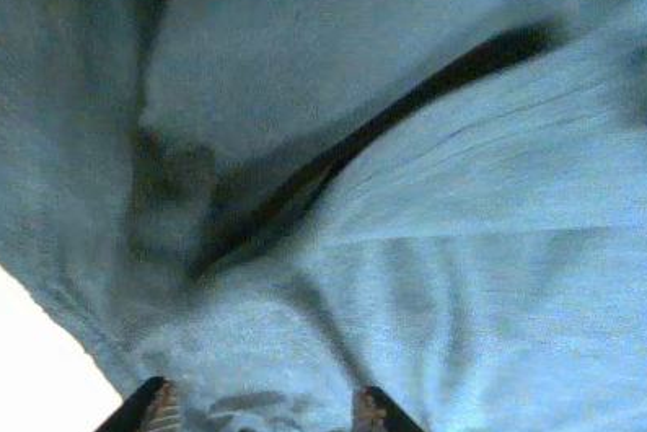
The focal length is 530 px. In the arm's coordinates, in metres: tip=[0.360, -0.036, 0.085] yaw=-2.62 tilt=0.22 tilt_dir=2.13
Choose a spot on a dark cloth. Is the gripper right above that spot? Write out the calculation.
Dark cloth: pixel (374, 154)
Going straight down, the gripper lands at: (265, 142)
Gap right in the image ≈ 0.034 m
Gap up in the image ≈ -0.003 m
Image right, in the arm's axes = (cos(yaw), sin(yaw)) = (cos(-2.62), sin(-2.62)) = (-0.867, -0.498)
Image up, in the arm's axes = (-sin(yaw), cos(yaw)) = (0.498, -0.867)
Move = gap right · image right + gap up · image up = 0.034 · (-0.867, -0.498) + (-0.003) · (0.498, -0.867) = (-0.031, -0.014) m
Goal = tip + move = (0.360, -0.036) + (-0.031, -0.014) = (0.329, -0.050) m
Distance to move = √((-0.031)² + (-0.014)²) = 0.034 m
Lined up (within 0.02 m)? 0.034 ≥ 0.02, so no
